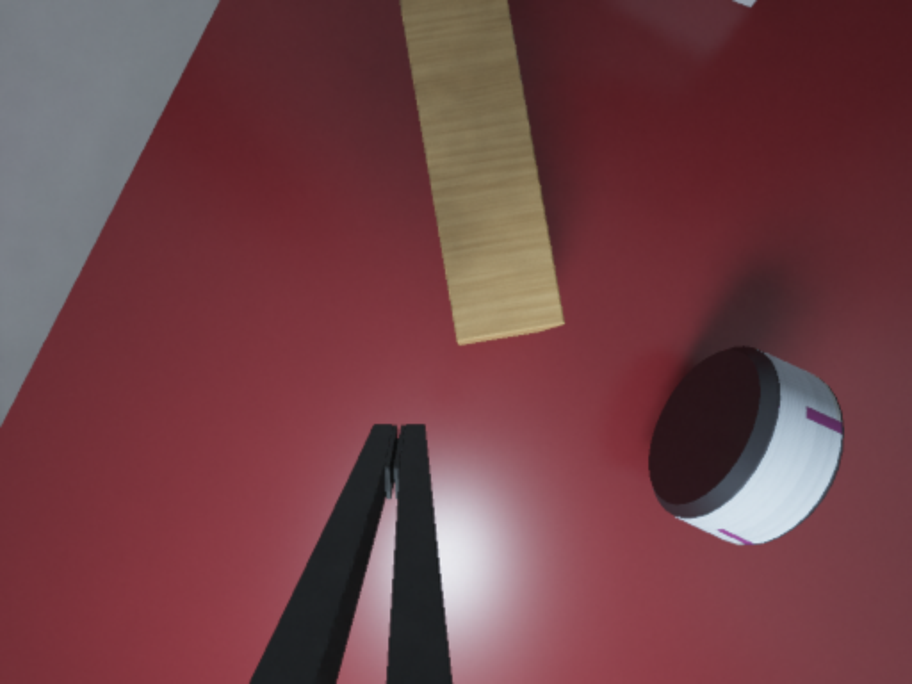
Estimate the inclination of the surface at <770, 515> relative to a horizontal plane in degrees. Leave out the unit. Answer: 32
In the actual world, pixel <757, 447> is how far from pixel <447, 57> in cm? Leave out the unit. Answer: 20.2
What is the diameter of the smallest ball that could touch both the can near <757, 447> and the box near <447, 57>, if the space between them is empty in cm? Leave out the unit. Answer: 7.9
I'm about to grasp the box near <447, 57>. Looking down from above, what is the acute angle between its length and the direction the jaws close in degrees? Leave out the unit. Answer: 80
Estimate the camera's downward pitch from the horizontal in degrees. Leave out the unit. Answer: 88
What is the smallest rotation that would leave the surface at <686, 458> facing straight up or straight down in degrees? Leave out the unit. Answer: 90
